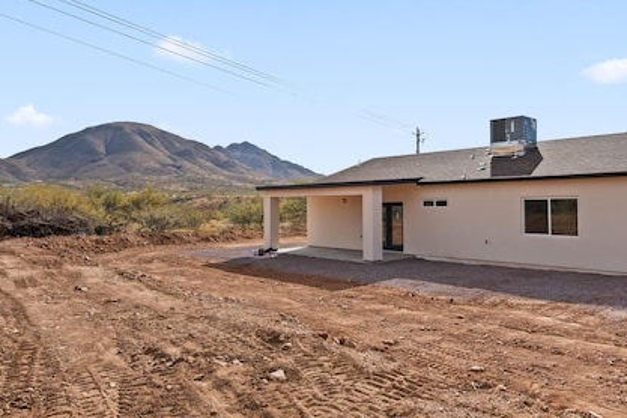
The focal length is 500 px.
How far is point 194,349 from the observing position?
247 inches

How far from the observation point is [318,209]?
63.8ft

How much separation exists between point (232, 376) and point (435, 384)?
201 centimetres

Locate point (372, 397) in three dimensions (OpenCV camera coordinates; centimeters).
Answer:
(53, 166, 452)

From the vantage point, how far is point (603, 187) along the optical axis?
1128cm

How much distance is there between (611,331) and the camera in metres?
6.79

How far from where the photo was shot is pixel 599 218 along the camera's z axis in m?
11.4

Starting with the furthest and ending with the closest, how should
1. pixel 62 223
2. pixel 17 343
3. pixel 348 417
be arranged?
pixel 62 223, pixel 17 343, pixel 348 417

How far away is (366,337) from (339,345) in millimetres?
675

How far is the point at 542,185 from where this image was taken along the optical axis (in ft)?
40.6

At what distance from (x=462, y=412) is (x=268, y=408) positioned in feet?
5.32

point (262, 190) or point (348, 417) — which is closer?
point (348, 417)

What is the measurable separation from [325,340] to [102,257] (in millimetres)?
12481

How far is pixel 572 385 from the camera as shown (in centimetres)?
481

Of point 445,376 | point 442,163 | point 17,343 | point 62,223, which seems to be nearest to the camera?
point 445,376

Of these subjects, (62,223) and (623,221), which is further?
(62,223)

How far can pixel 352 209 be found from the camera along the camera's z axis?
18208 millimetres

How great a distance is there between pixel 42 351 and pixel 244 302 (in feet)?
11.6

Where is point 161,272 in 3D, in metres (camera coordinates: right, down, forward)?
(-3.87, 1.63, 13.76)

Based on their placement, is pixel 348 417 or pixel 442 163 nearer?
pixel 348 417

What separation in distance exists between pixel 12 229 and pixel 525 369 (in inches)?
827

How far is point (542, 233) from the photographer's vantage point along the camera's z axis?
494 inches

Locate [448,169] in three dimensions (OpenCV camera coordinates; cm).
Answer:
(447, -130, 1604)
